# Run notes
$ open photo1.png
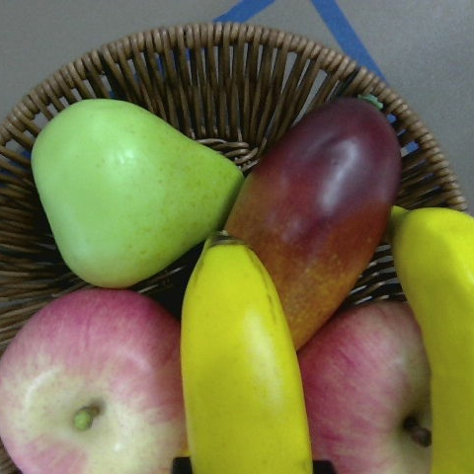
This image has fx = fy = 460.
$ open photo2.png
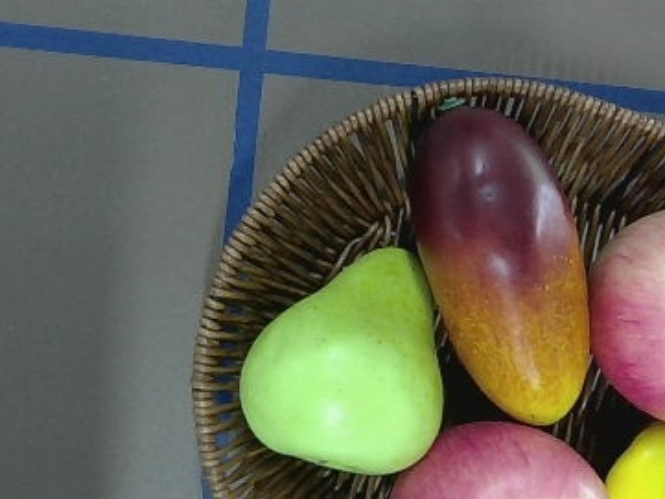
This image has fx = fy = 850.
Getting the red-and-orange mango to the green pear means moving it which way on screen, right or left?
Left.
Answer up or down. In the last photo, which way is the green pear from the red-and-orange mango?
Down.
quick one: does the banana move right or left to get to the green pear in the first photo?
Left.
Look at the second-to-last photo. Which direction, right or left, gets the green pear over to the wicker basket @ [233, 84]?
Right.
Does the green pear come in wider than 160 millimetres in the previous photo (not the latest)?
No.
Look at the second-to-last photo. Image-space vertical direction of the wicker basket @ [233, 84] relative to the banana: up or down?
Up.
